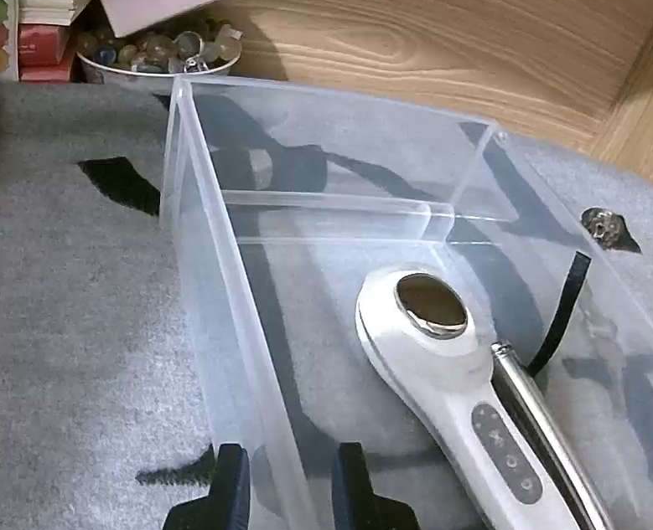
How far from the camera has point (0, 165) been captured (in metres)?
0.223

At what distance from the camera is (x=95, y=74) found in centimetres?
26.9

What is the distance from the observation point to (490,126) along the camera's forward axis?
247 mm

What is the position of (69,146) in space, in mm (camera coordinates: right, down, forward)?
(-137, -68, 250)

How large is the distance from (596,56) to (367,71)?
25.1cm

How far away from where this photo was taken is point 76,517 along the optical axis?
0.129 metres

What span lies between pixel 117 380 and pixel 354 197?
14.5 cm

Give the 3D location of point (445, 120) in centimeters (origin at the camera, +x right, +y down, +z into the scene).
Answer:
(5.7, -7.0, 23.7)

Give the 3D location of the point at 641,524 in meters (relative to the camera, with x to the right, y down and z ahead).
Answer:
(0.142, 0.108, 0.174)

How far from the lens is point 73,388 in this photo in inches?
6.32

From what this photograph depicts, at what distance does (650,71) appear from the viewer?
1.441 feet

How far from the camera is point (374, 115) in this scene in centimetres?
22.4

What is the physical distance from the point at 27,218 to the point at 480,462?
0.718ft

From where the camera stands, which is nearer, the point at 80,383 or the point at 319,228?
the point at 80,383

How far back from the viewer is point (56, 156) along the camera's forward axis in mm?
243

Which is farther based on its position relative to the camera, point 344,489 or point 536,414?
point 536,414

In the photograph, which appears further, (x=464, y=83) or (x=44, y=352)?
(x=464, y=83)

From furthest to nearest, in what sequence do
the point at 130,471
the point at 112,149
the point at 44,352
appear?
the point at 112,149 > the point at 44,352 > the point at 130,471

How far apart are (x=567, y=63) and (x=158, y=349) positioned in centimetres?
47.2

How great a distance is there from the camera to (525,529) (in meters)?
0.152

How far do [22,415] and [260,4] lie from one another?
0.331 meters

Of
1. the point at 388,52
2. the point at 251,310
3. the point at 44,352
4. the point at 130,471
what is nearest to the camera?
the point at 251,310

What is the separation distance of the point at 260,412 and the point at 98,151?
21.3 centimetres
